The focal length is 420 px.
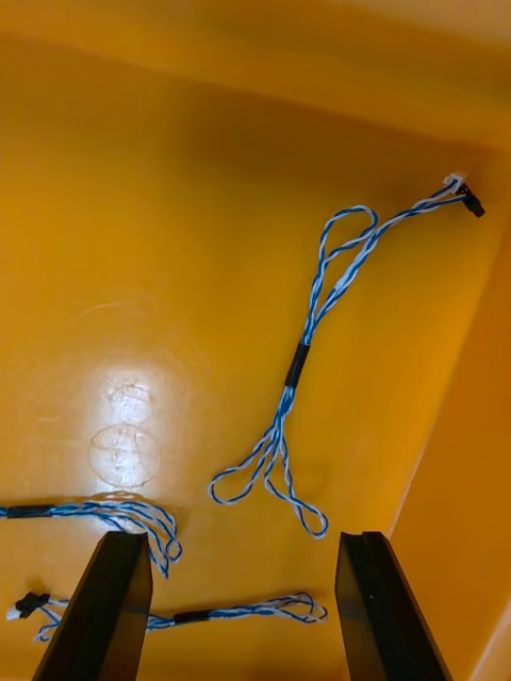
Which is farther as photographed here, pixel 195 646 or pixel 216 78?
pixel 195 646

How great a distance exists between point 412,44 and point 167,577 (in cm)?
24.8

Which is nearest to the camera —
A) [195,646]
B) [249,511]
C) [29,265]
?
[29,265]

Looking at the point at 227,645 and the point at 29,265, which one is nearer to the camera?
the point at 29,265

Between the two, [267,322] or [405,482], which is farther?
[405,482]

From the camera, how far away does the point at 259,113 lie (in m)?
0.15

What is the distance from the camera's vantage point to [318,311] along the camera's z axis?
0.557 feet

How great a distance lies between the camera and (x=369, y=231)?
16.0cm

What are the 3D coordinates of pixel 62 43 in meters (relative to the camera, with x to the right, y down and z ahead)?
(-0.061, -0.098, 0.137)

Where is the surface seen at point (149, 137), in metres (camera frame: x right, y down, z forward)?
(-0.034, -0.072, 0.148)

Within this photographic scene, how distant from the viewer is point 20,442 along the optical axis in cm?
18.0

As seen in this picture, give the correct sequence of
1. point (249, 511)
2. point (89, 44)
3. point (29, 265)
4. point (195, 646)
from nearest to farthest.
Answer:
1. point (89, 44)
2. point (29, 265)
3. point (249, 511)
4. point (195, 646)

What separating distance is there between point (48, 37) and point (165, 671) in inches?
11.73

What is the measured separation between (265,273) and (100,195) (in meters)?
0.07

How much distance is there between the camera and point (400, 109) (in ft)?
0.49

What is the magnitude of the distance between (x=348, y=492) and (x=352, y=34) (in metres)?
0.18

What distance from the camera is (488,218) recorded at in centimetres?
16.2

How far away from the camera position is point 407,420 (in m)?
0.19

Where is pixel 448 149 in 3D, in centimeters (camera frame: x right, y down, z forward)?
(7.5, -7.1, 15.4)

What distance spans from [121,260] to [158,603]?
0.17 metres

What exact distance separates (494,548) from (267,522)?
0.312 feet

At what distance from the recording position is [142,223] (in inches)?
6.15

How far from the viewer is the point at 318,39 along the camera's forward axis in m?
0.14
